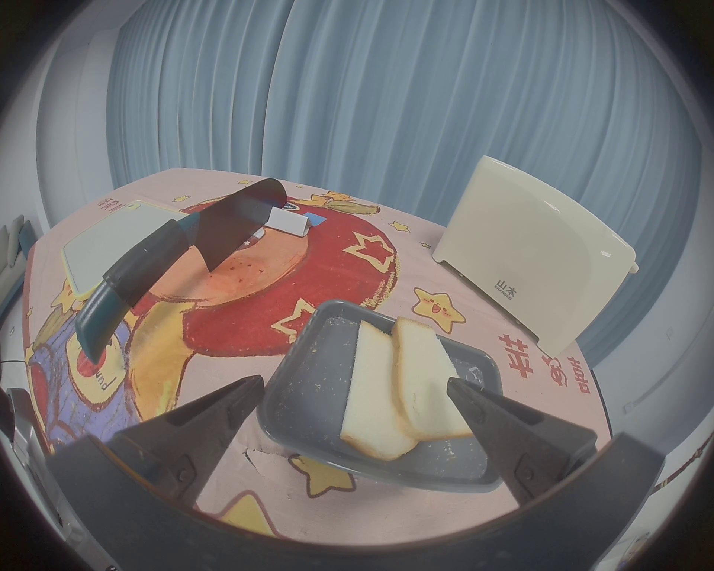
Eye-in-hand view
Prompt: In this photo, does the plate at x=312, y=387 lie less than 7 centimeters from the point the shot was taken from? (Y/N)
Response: N

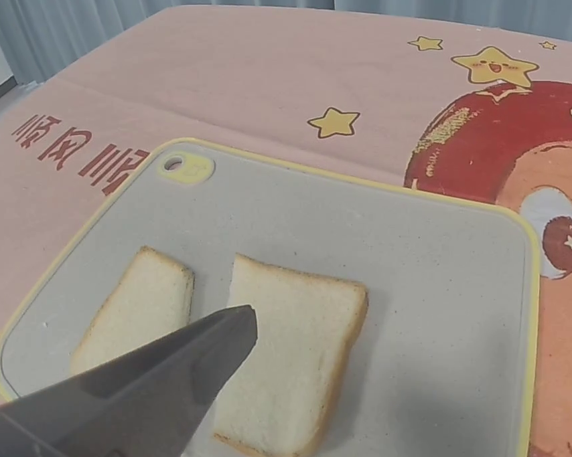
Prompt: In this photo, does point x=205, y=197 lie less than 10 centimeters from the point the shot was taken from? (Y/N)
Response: N

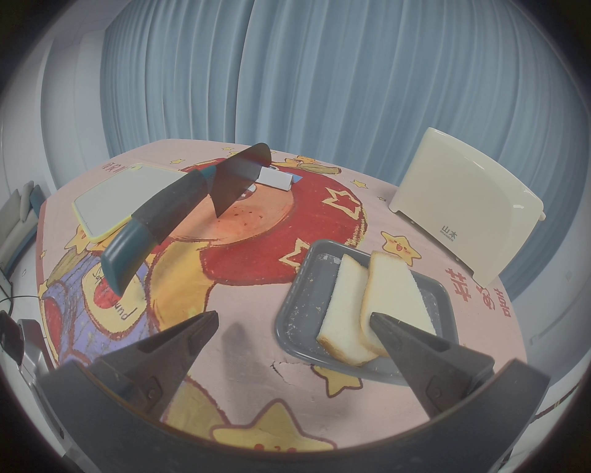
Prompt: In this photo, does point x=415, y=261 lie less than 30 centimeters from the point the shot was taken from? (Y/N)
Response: Y

